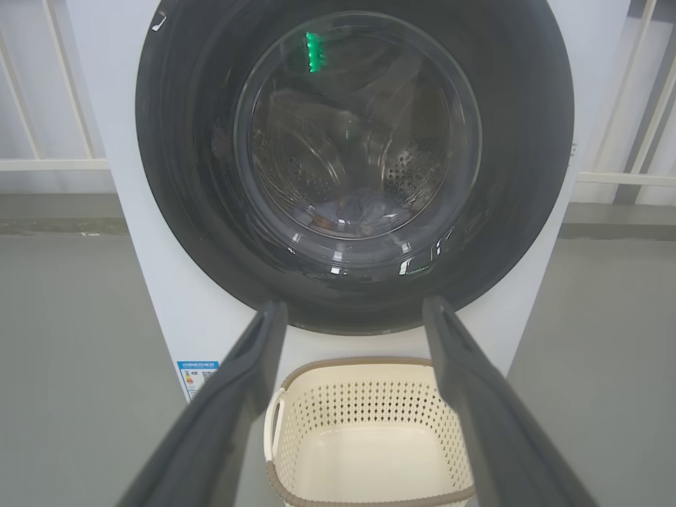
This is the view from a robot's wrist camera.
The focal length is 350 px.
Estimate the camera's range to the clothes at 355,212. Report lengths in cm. Estimated at 47.2 centimetres.
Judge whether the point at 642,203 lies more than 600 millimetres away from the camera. yes
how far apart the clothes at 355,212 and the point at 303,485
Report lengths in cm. ~40.6 centimetres
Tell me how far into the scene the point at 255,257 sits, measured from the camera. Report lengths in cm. The camera is 44.6 centimetres from the point at 255,257.
